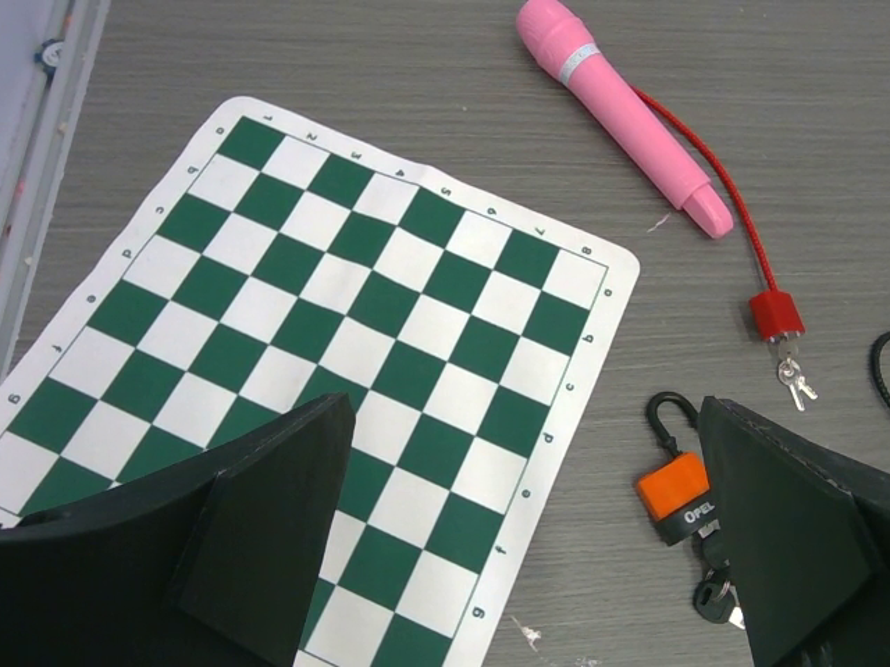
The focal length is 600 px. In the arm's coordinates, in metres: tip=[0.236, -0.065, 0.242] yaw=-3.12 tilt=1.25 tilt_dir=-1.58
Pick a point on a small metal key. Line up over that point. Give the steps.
Small metal key: pixel (791, 375)
Going straight down, the gripper lands at: (495, 505)
Error right in the image ≈ 0.202 m
Error up in the image ≈ 0.087 m
Image right, in the arm's axes = (cos(yaw), sin(yaw)) = (cos(-3.12), sin(-3.12)) = (-1.000, -0.022)
Image up, in the arm's axes = (-sin(yaw), cos(yaw)) = (0.022, -1.000)
Move = error right · image right + error up · image up = 0.202 · (-1.000, -0.022) + 0.087 · (0.022, -1.000) = (-0.200, -0.091) m
Target = tip + move = (0.236, -0.065) + (-0.200, -0.091) = (0.036, -0.156) m
Distance to move = √((-0.200)² + (-0.091)²) = 0.220 m
Lined up already (within 0.02 m)? 0.220 ≥ 0.02, so no
